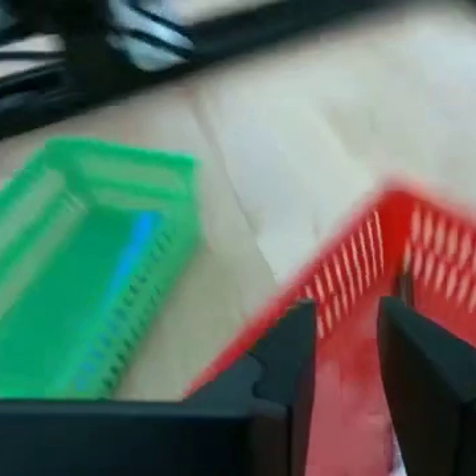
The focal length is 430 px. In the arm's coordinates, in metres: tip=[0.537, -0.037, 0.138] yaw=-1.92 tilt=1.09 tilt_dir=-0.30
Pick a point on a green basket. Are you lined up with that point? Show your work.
Green basket: at (21, 251)
Where the gripper would land if lowered straight down: (346, 448)
Offset right in the picture ~ -0.185 m
Offset up in the picture ~ 0.105 m
Picture right, in the arm's axes = (cos(yaw), sin(yaw)) = (cos(-1.92), sin(-1.92)) = (-0.342, -0.940)
Picture up, in the arm's axes = (-sin(yaw), cos(yaw)) = (0.940, -0.342)
Move = offset right * picture right + offset up * picture up = -0.185 * (-0.342, -0.940) + 0.105 * (0.940, -0.342) = (0.162, 0.138) m
Target = tip + move = (0.537, -0.037) + (0.162, 0.138) = (0.699, 0.101) m
Distance to move = sqrt(0.162**2 + 0.138**2) = 0.213 m
Lined up (within 0.02 m)? 0.213 >= 0.02, so no
